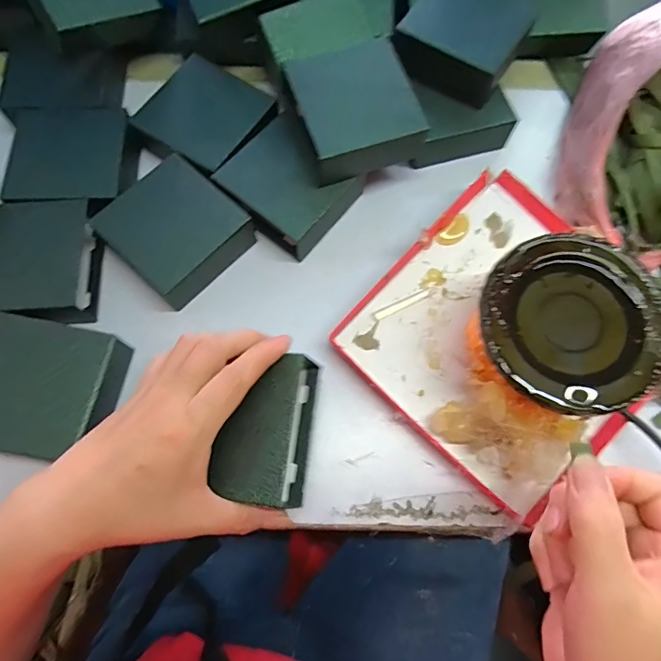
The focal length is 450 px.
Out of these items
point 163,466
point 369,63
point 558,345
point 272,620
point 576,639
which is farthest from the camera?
point 272,620

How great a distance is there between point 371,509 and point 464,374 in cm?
12.2

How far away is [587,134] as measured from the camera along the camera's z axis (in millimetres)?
377

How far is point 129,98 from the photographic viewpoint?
436mm

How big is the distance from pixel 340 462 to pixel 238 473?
0.093 meters

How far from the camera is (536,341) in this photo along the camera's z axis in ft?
0.942

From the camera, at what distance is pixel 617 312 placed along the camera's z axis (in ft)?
0.949

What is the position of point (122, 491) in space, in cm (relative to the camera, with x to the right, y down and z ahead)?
(-11.1, 8.6, 24.2)

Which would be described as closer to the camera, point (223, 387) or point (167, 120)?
point (223, 387)

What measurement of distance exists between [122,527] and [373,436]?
176 mm

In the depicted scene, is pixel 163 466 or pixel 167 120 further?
pixel 167 120

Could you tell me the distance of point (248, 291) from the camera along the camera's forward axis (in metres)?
0.374

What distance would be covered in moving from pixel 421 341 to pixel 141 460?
21.5 cm

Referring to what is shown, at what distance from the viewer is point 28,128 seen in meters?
0.382

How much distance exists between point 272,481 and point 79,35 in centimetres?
39.7

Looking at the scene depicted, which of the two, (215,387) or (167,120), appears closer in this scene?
(215,387)

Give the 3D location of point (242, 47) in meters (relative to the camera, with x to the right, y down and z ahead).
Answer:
(-0.083, -0.267, 0.427)

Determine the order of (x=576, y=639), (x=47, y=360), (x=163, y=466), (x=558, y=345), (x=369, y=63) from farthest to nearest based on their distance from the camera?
1. (x=369, y=63)
2. (x=47, y=360)
3. (x=558, y=345)
4. (x=163, y=466)
5. (x=576, y=639)

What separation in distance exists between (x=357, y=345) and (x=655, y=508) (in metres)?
0.205

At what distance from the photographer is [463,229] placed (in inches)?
14.61

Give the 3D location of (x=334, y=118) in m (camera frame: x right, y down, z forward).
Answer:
(0.003, -0.159, 0.339)

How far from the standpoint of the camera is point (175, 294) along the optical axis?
0.349 m

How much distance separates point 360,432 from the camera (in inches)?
13.48
